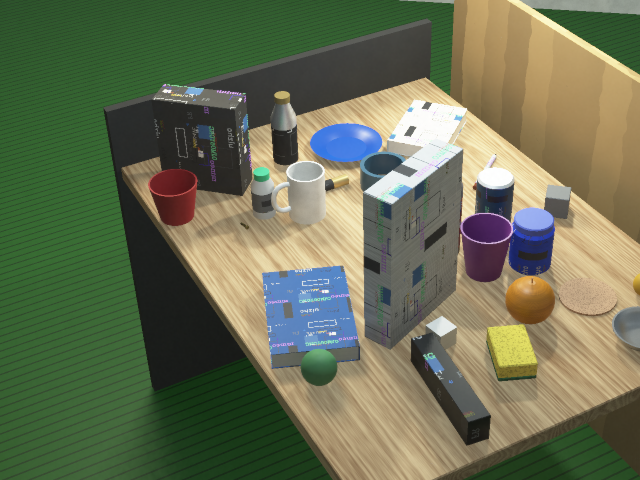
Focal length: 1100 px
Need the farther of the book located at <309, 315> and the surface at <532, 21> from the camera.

surface at <532, 21>

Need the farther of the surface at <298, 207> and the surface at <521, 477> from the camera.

surface at <521, 477>

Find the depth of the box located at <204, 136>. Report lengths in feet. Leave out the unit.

6.8

